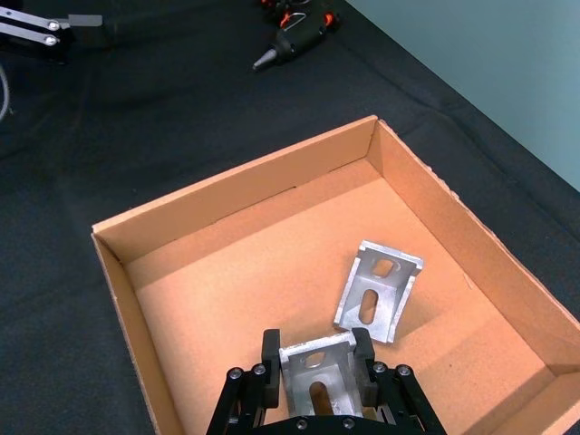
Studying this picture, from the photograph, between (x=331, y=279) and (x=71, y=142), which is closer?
(x=331, y=279)

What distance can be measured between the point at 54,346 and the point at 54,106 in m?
0.208

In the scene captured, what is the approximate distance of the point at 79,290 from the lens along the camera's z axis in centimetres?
22.0

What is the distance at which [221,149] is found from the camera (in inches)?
11.33

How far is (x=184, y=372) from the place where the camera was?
0.197 metres

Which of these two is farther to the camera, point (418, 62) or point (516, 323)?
point (418, 62)

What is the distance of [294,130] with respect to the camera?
0.303m

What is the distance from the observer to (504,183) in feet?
0.915

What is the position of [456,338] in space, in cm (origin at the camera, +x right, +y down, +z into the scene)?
(10.1, 7.3, 21.4)

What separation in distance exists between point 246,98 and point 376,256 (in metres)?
0.198

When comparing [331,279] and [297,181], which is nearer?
[331,279]

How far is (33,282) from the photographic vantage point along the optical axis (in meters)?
0.221

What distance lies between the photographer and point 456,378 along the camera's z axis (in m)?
0.202

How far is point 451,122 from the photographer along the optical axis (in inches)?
12.27

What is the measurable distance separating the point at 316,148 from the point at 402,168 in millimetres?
63

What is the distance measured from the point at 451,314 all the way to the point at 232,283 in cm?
13.9

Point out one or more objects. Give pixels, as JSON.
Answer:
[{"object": "held angle iron", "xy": [303, 366]}]

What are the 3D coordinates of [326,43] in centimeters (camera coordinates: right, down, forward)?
(3.9, -18.1, 36.9)
